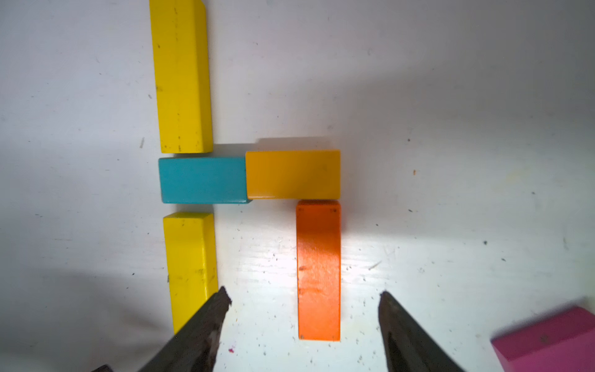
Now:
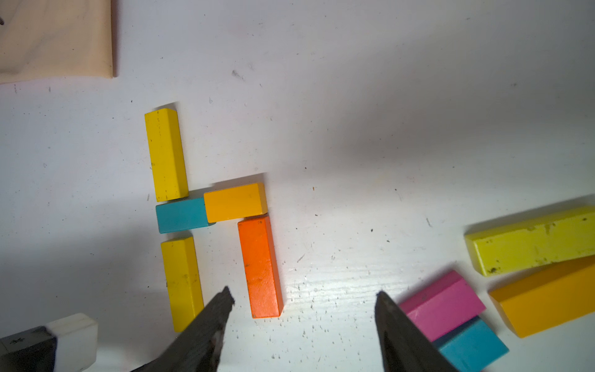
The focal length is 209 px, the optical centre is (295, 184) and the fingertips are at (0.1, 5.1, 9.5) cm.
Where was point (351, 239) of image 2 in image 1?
[453, 250]
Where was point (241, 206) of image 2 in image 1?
[306, 182]
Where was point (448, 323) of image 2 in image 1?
out of view
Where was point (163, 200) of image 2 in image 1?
[172, 152]
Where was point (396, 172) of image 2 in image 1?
[541, 168]
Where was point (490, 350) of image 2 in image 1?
out of view
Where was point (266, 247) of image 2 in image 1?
[336, 247]
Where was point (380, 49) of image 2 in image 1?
out of view
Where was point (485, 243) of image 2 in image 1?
out of view
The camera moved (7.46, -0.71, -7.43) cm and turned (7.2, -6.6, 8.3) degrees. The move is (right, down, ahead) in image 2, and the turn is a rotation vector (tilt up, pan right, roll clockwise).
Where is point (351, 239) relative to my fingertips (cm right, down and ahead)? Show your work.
Same point in image 1: (453, 250)
Lens distortion: small
Without the rotation = (453, 250) rotated by (-7.2, 6.6, -8.3) degrees = (515, 260)
Disparity in x = 515 - 351 = 164 px
Pixels from centre = 515 - 295 = 220 px
Depth = (focal length * move right - pixels from centre * move ahead) / disparity = (209 * 7.46 - 220 * (-7.43)) / 164 = (1559.14 - (-1634.6)) / 164 = 3193.74 / 164 = 19.5 cm
Right of the camera ~ 5.2 cm
Down from the camera ~ 4.7 cm
From the fingertips = (right, down, depth) - fingertips = (5.2, 4.7, 19.5) - (0.1, 5.1, 9.5) = (5.1, -0.4, 10.0) cm
Between the fingers? no
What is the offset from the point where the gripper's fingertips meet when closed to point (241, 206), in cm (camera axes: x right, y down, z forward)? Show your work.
Same point in image 1: (306, 182)
Lens distortion: small
Without the rotation = (306, 182) rotated by (-7.2, 6.6, -8.3) degrees = (332, 205)
Disparity in x = 332 - 241 = 91 px
Pixels from centre = 332 - 295 = 37 px
Depth = (focal length * move right - pixels from centre * move ahead) / disparity = (209 * 7.46 - 37 * (-7.43)) / 91 = (1559.14 - (-274.91)) / 91 = 1834.05 / 91 = 20.2 cm
Right of the camera = (x - centre x) * depth / focal length = (241 - 295) * 20.2 / 209 = -5.2 cm
Down from the camera = (y - centre y) * depth / focal length = (206 - 184) * 20.2 / 209 = 2.1 cm
From the fingertips = (right, down, depth) - fingertips = (-5.2, 2.1, 20.2) - (0.1, 5.1, 9.5) = (-5.3, -3.0, 10.7) cm
Between the fingers? no
